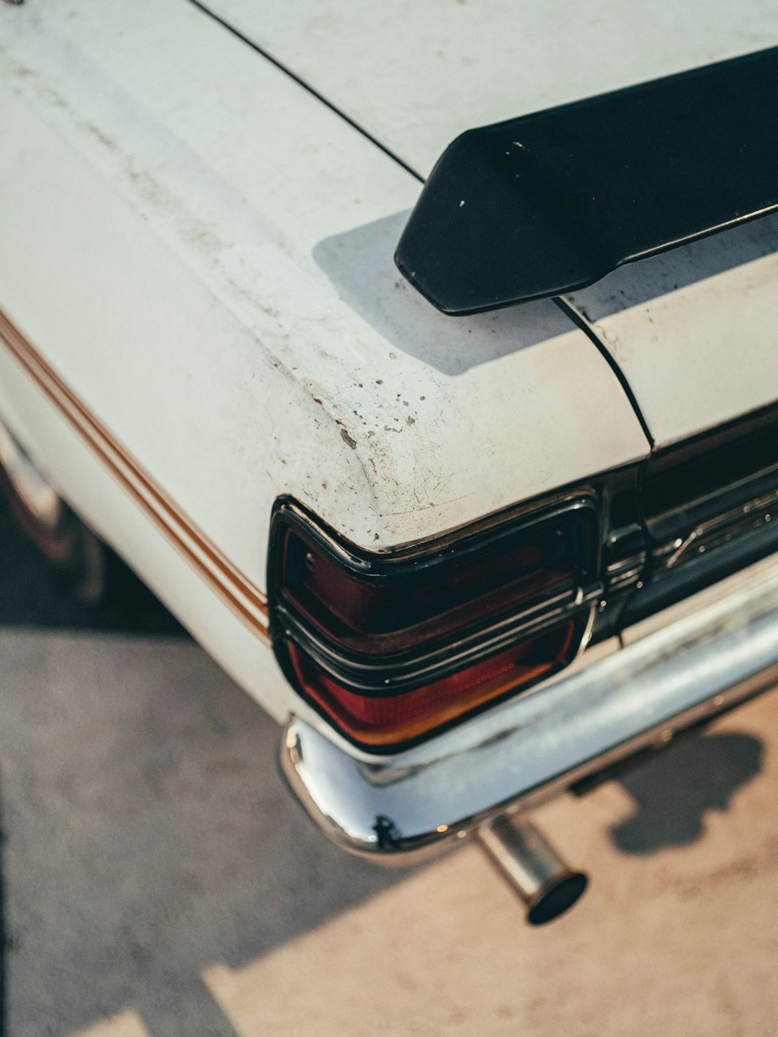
What width must the gripper clear to close on the exhaust pipe?
(A) 2 centimeters
(B) 5 centimeters
(B)
Which one is less deep in the scene, the exhaust pipe or the black tail light housing?
(A) the black tail light housing
(B) the exhaust pipe
(A)
